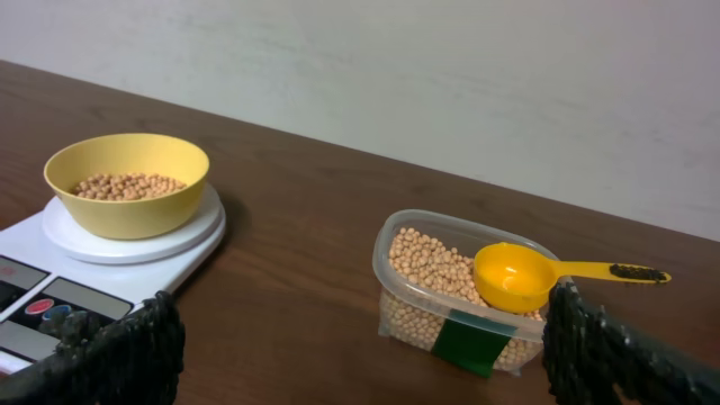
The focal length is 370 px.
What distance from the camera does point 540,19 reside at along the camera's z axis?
468 millimetres

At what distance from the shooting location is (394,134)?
59.1 centimetres

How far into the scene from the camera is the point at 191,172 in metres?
0.340

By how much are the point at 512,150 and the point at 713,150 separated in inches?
10.30

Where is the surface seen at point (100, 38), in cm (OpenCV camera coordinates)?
(-44.2, -28.0, 62.5)

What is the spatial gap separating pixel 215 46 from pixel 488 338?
0.574 metres

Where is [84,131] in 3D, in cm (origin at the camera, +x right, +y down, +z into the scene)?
(-40.7, -10.4, 54.1)

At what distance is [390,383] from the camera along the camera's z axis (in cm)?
26.6

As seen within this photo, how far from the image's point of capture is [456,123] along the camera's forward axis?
1.832 ft

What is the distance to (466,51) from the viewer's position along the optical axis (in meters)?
0.505

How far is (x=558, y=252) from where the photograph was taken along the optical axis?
44.8 centimetres

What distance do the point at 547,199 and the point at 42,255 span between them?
2.031ft

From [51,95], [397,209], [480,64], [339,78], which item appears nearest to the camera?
[397,209]

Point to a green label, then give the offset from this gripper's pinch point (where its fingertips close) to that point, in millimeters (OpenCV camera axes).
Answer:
(473,342), offset (86, 69, 172)

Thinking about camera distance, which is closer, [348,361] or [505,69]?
[348,361]

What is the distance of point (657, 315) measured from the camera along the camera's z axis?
0.371 m

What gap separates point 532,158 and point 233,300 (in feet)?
1.559

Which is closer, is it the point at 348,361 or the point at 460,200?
the point at 348,361
